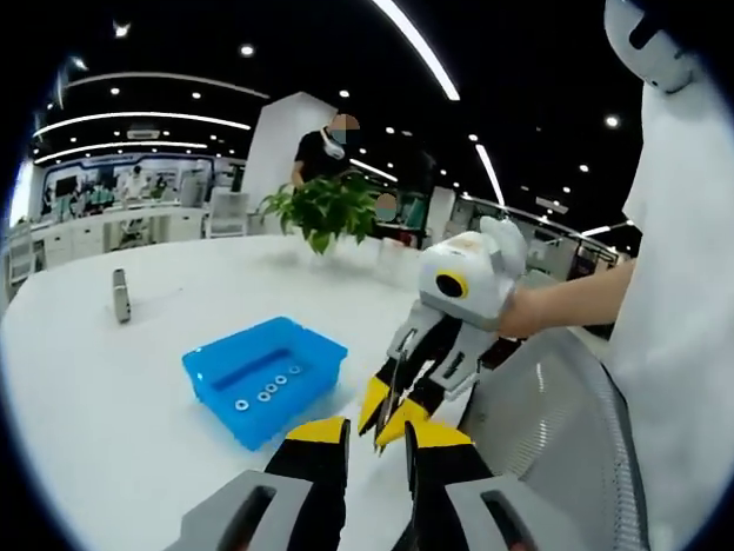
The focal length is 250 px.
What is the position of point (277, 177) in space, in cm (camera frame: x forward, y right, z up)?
(275.0, -111.0, 122.2)

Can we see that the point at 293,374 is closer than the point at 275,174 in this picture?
Yes

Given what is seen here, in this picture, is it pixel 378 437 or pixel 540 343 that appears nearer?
pixel 378 437

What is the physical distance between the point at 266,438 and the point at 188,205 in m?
3.312

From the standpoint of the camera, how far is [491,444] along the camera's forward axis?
21.6 centimetres

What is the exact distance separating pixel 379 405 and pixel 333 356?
0.135m

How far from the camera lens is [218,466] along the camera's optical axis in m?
0.142

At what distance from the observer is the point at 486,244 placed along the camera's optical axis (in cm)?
16.9

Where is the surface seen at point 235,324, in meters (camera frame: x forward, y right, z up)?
(0.383, -0.230, -0.080)

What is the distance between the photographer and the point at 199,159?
3.817 m

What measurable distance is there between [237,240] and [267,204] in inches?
15.55

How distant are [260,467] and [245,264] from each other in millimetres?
658

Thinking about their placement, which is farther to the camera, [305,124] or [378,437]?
[305,124]

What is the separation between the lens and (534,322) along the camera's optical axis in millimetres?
209

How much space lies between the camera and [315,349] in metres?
0.313

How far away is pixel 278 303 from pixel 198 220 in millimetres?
2385

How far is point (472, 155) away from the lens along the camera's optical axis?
12.483 ft

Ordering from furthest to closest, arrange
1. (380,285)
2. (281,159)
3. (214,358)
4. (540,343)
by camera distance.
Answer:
(281,159) > (380,285) > (540,343) > (214,358)

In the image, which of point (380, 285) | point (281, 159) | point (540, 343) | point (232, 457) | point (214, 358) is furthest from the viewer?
point (281, 159)

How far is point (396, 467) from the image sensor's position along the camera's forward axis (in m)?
0.188

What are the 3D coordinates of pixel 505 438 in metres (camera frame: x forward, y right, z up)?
(0.205, 0.157, -0.183)

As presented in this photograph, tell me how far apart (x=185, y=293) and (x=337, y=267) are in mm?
524

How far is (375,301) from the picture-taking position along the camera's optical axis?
62.0 centimetres
